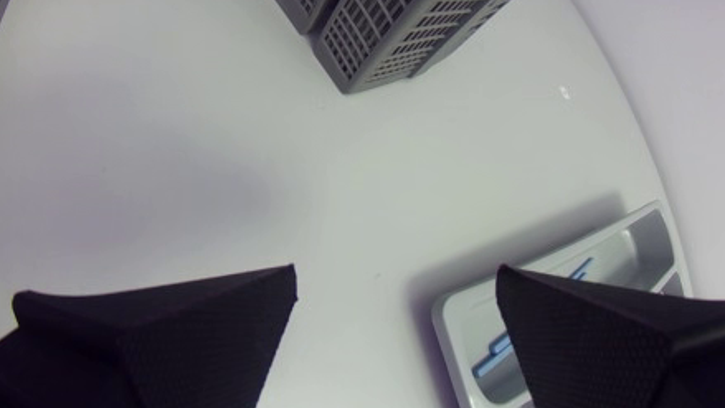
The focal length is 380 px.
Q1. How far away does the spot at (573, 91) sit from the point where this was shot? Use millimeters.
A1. about 449 millimeters

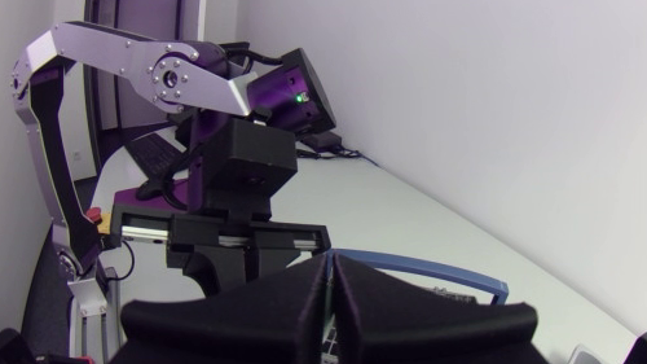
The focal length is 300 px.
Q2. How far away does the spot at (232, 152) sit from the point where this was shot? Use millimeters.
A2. about 147 millimeters

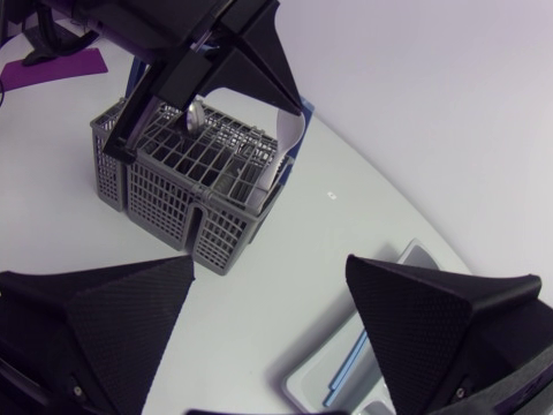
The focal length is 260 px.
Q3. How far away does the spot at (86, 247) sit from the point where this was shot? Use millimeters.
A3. about 251 millimeters

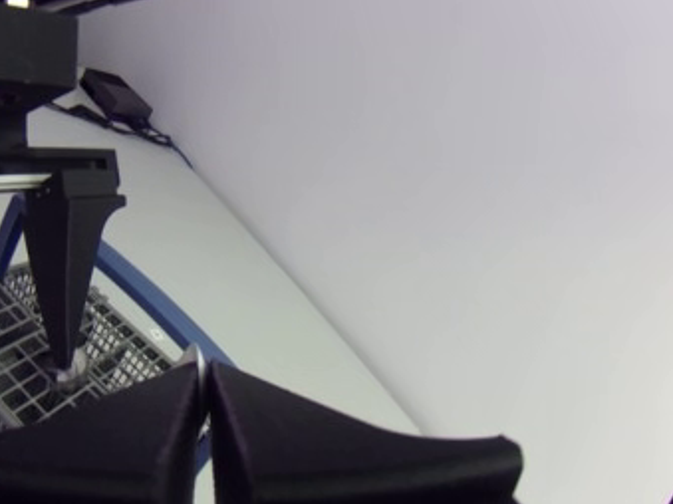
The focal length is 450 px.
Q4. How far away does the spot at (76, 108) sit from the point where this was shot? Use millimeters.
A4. about 892 millimeters

